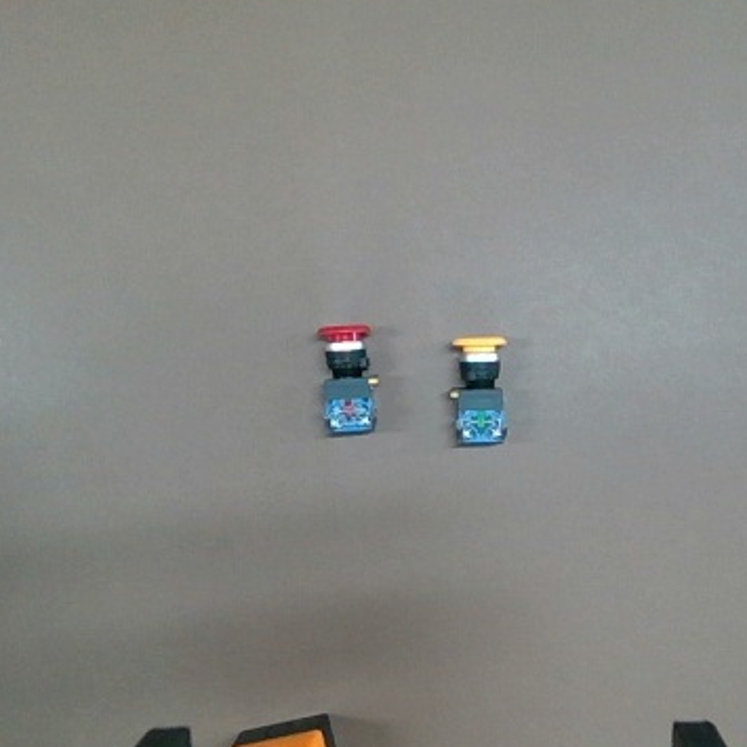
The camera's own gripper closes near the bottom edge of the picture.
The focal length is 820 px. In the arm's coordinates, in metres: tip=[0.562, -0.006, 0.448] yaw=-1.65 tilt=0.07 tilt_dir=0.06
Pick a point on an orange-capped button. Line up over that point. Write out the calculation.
Orange-capped button: pixel (476, 394)
Where the gripper would land: (473, 495)
Gap right in the image ~ 0.004 m
Gap up in the image ~ 0.076 m
Image right, in the arm's axes = (cos(yaw), sin(yaw)) = (cos(-1.65), sin(-1.65)) = (-0.079, -0.997)
Image up, in the arm's axes = (-sin(yaw), cos(yaw)) = (0.997, -0.079)
Move = gap right * image right + gap up * image up = 0.004 * (-0.079, -0.997) + 0.076 * (0.997, -0.079) = (0.075, -0.010) m
Goal = tip + move = (0.562, -0.006) + (0.075, -0.010) = (0.637, -0.016) m
Length of the move = sqrt(0.075**2 + (-0.010)**2) = 0.076 m
Already lined up (within 0.02 m)? 0.076 >= 0.02, so no
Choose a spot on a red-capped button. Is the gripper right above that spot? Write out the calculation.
Red-capped button: pixel (344, 377)
Where the gripper would land: (473, 495)
Gap right in the image ~ -0.092 m
Gap up in the image ~ 0.089 m
Image right, in the arm's axes = (cos(yaw), sin(yaw)) = (cos(-1.65), sin(-1.65)) = (-0.079, -0.997)
Image up, in the arm's axes = (-sin(yaw), cos(yaw)) = (0.997, -0.079)
Move = gap right * image right + gap up * image up = -0.092 * (-0.079, -0.997) + 0.089 * (0.997, -0.079) = (0.096, 0.085) m
Goal = tip + move = (0.562, -0.006) + (0.096, 0.085) = (0.658, 0.079) m
Length of the move = sqrt(0.096**2 + 0.085**2) = 0.128 m
Lined up (within 0.02 m)? 0.128 >= 0.02, so no
